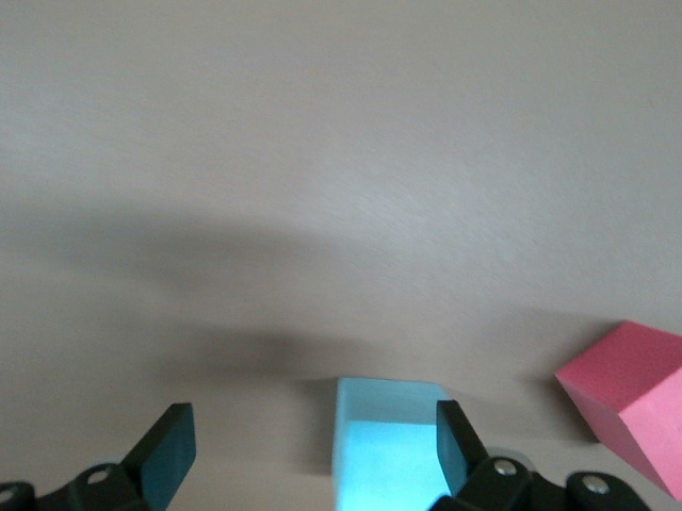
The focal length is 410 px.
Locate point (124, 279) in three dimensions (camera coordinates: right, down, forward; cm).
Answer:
(-13.0, 1.3, 24.3)

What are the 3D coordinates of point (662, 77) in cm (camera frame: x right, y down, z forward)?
(20.0, -11.3, 25.7)

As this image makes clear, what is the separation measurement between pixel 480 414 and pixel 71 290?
0.859ft

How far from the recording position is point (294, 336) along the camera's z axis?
0.827 feet

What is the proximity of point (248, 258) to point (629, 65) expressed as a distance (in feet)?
0.866

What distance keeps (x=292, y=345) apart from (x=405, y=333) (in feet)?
0.230

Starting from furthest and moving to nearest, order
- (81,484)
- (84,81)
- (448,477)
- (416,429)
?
(84,81)
(416,429)
(448,477)
(81,484)

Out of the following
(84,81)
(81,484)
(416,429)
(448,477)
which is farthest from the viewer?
(84,81)

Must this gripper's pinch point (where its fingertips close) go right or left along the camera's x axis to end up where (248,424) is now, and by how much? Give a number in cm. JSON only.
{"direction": "left", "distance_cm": 4.8}

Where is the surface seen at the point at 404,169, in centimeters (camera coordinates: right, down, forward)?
(3.7, -5.3, 25.0)

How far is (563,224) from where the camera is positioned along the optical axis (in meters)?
0.259

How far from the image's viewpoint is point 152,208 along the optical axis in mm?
241

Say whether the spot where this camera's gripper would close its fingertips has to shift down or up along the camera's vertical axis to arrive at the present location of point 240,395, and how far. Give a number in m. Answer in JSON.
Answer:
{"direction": "down", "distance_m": 0.025}

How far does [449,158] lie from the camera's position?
0.251 metres

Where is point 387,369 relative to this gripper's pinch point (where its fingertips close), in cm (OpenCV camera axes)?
(3.8, 1.1, 9.3)

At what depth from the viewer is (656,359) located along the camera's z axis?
0.222m

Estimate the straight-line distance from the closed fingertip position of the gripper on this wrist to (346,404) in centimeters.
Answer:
6.5

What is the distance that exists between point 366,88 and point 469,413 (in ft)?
0.696

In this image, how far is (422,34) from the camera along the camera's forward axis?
0.245 meters

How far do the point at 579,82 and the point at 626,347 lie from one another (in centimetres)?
16.4

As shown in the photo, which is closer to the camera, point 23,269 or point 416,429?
point 416,429

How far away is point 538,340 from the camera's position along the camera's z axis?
26.2 centimetres

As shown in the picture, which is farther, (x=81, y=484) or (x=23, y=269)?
(x=23, y=269)

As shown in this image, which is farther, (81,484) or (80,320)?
(80,320)

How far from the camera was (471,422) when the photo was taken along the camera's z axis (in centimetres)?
26.3

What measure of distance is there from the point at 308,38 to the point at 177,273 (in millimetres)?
159

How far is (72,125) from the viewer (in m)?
0.235
